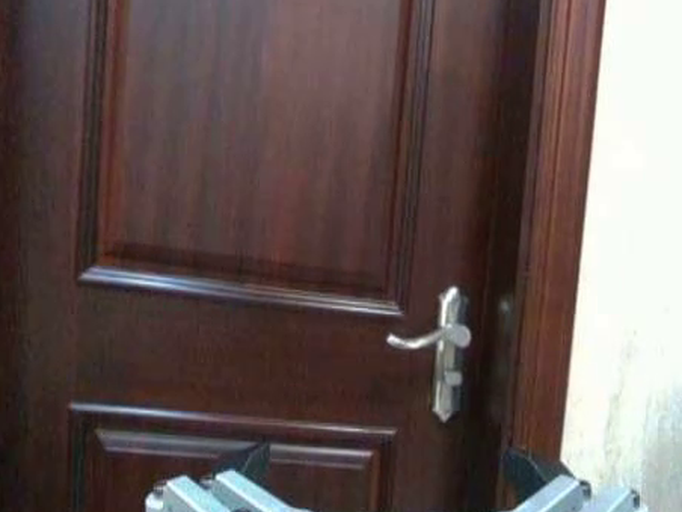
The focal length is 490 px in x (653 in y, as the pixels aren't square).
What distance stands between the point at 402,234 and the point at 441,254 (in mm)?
66

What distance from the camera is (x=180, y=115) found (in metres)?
0.739

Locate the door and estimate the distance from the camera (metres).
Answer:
(252, 185), 0.746 metres

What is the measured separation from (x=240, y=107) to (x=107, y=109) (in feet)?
0.609

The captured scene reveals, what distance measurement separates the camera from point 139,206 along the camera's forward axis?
0.735 meters

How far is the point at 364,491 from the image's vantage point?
764mm

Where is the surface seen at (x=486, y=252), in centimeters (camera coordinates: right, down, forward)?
(22.7, -0.3, 75.6)

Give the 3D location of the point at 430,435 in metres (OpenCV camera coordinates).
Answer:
(0.144, 0.213, 0.765)

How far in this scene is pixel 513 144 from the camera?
717 millimetres

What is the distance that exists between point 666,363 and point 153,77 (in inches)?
31.85

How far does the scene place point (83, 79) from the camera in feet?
2.387

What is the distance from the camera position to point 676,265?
27.53 inches

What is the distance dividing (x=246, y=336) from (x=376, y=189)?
0.256 m

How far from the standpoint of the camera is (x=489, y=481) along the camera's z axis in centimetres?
68.9

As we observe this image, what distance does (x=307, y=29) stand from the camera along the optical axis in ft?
2.468
